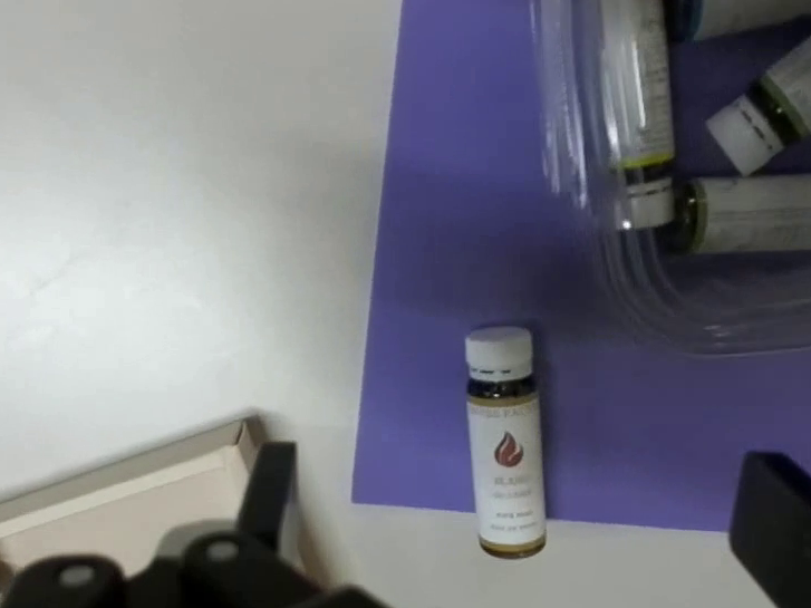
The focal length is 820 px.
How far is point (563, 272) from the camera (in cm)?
28.0
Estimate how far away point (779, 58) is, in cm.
25.6
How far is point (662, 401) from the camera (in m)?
0.294
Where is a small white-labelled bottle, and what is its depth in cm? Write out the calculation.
Pixel: (504, 411)
Opposite edges: (499, 327), (511, 558)
Size in pixels = sqrt((511 - 499)**2 + (558 - 327)**2) = 231 px
Actual size ~ 8.0 cm
Depth = focal length * actual size / size in pixels = 820 * 8.0 / 231 = 28.4 cm
